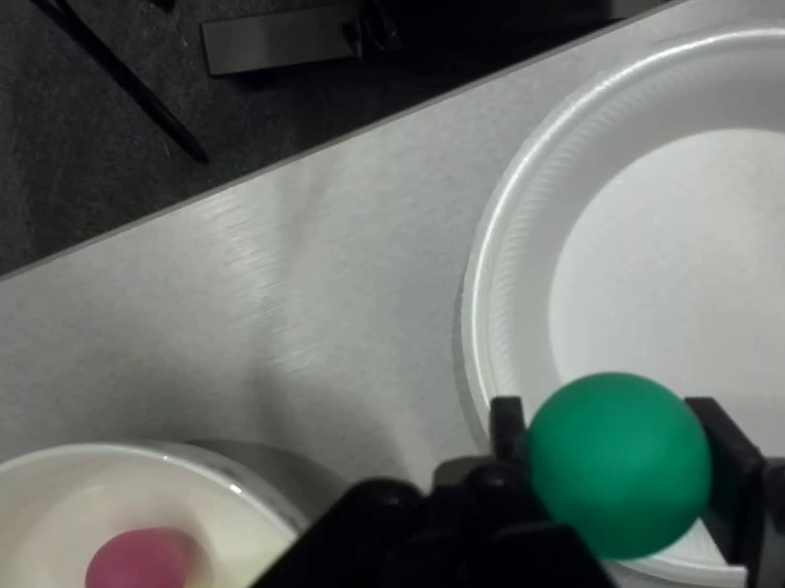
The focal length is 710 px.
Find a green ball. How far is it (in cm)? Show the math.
Position in the image: (617, 438)
Edges: (552, 395), (687, 529)
Size in the image = sqrt((687 - 552)**2 + (529 - 395)**2) = 190 px
True size ~ 3.9 cm
Depth = focal length * true size / size in the image = 710 * 3.9 / 190 = 14.6 cm
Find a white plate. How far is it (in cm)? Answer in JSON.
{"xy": [760, 241], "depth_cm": 29.9}
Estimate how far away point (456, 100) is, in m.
0.300
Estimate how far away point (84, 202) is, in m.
1.089
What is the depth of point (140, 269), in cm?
31.8
